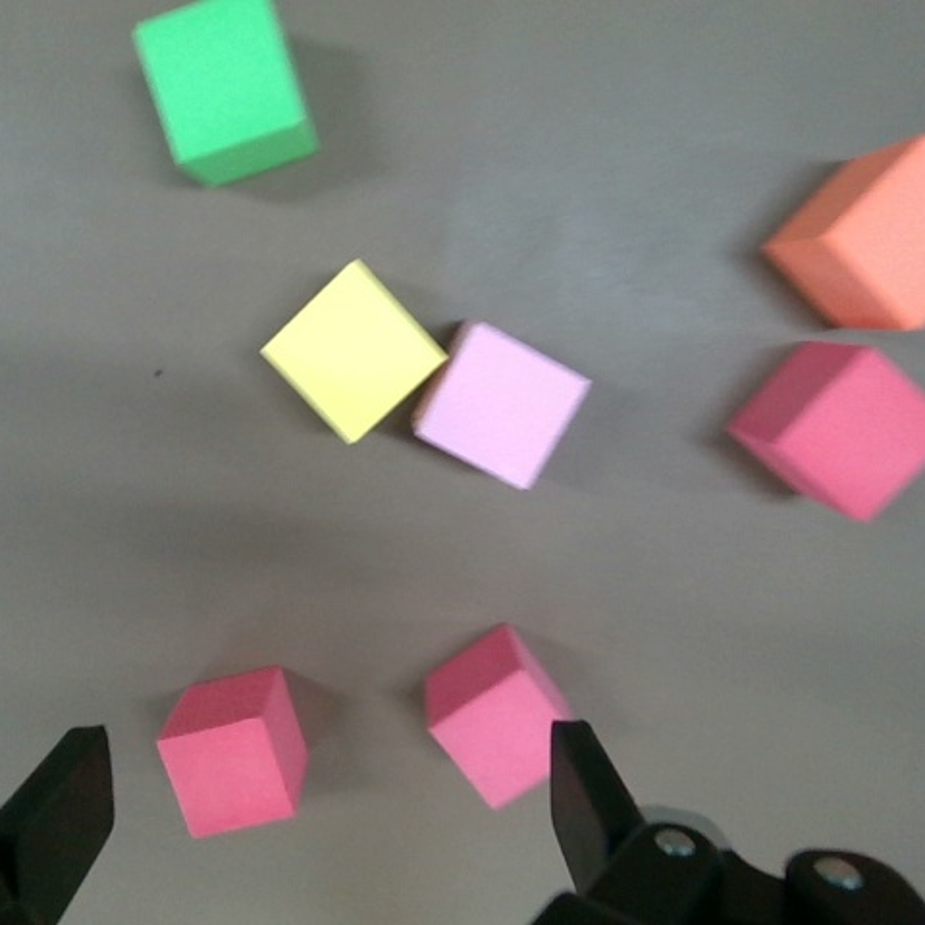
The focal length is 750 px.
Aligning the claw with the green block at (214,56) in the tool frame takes 6.1 centimeters left and 22.0 centimeters up.
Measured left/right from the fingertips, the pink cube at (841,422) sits 22.9 centimeters right.
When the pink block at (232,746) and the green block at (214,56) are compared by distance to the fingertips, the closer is the pink block.
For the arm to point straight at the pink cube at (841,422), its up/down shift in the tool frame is 5.8 centimeters up.
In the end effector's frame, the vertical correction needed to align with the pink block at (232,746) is 11.3 centimeters down.
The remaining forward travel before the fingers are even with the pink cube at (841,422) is 18.9 centimeters.
